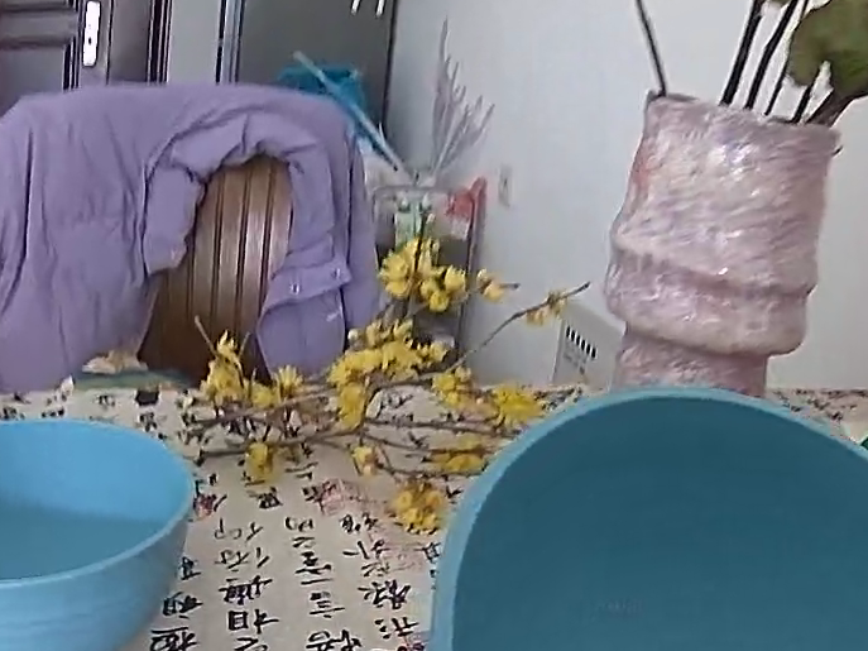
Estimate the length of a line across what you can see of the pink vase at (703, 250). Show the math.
True size ~ 12.8 cm
Edges: (612, 237), (817, 267)
Apparent size = sqrt((817 - 612)**2 + (267 - 237)**2) = 207 px
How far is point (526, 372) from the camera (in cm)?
183.4
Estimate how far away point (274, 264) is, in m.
1.090
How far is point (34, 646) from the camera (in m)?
0.317
